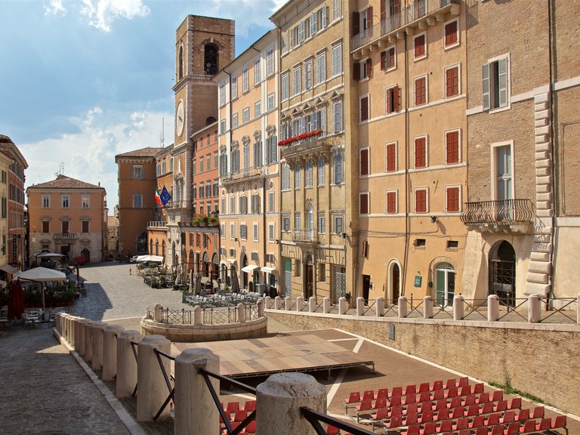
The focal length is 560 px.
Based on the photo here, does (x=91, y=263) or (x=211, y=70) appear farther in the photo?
(x=91, y=263)

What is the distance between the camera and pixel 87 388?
9.02 metres

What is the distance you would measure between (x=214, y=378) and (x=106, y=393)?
3.88 meters

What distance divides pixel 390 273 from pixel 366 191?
4592mm

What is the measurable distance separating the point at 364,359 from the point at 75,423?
14250mm

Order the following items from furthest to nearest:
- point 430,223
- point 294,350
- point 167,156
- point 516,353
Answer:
1. point 167,156
2. point 430,223
3. point 294,350
4. point 516,353

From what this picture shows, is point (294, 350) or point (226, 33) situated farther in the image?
point (226, 33)

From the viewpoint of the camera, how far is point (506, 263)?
22.2m

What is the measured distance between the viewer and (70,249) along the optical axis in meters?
76.7

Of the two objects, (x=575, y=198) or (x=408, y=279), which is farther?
(x=408, y=279)

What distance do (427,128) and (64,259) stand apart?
205 ft

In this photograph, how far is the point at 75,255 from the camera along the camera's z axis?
253 ft

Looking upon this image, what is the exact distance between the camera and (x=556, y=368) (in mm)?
16556

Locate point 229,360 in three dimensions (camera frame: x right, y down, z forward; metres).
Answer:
(-2.13, 4.99, 19.41)

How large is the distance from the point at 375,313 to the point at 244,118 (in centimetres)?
2481

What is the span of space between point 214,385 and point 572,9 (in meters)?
19.5

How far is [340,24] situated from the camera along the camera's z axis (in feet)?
102

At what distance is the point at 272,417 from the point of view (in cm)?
368

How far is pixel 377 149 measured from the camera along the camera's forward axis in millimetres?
28831

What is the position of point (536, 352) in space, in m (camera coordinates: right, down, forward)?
(7.42, 4.06, 17.17)

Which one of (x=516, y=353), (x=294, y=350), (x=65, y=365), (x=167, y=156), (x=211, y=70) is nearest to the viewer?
(x=65, y=365)

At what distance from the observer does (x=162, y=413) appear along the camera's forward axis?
6.95 m

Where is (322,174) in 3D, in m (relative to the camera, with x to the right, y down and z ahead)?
(1.93, -2.53, 33.12)
